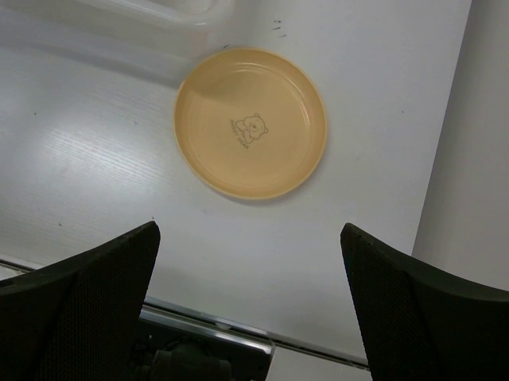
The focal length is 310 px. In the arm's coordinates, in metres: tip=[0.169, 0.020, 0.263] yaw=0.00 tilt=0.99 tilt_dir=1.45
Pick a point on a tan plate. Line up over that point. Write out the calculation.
Tan plate: pixel (250, 121)
Spot straight below the gripper: (221, 224)
Error right in the picture ≈ 0.035 m
Error up in the picture ≈ 0.137 m
Picture right, in the arm's axes = (cos(yaw), sin(yaw)) = (cos(0.00), sin(0.00)) = (1.000, 0.000)
Picture up, in the arm's axes = (-sin(yaw), cos(yaw)) = (0.000, 1.000)
Move = error right × picture right + error up × picture up = 0.035 × (1.000, 0.000) + 0.137 × (0.000, 1.000) = (0.035, 0.137) m
New position = tip + move = (0.169, 0.020) + (0.035, 0.137) = (0.204, 0.157) m
Distance to move = √(0.035² + 0.137²) = 0.141 m
Lined up before moving (within 0.02 m)? 0.141 ≥ 0.02, so no
